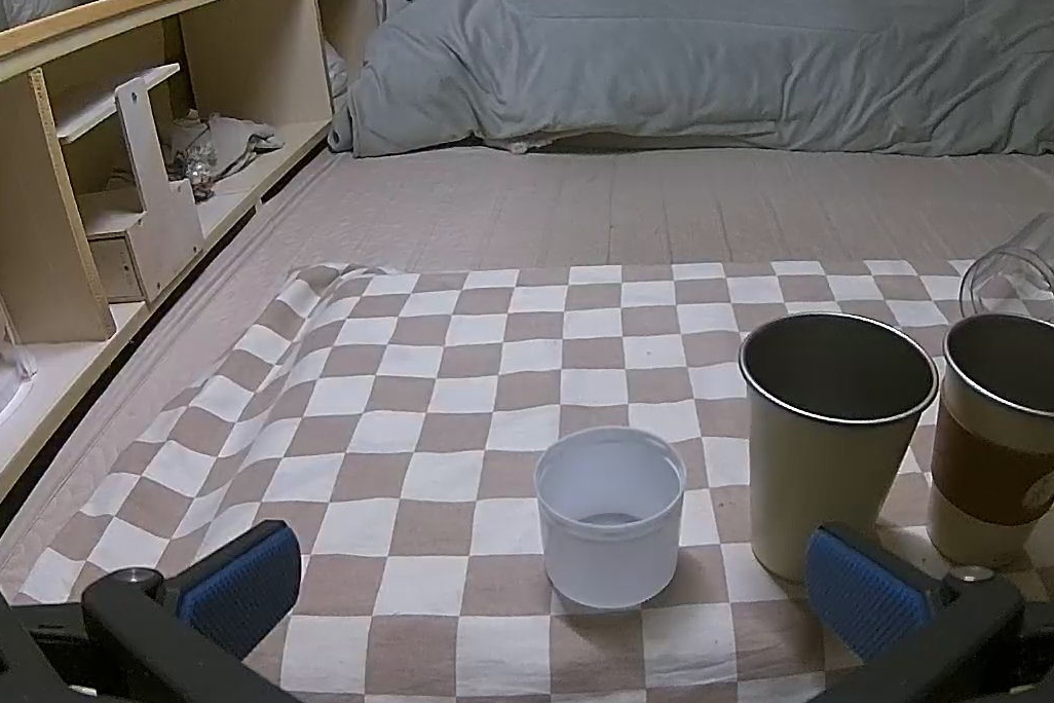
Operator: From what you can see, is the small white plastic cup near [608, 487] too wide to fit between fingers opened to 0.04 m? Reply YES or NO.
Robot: YES.
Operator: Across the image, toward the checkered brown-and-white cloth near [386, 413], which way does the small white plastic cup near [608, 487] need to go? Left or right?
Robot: Left.
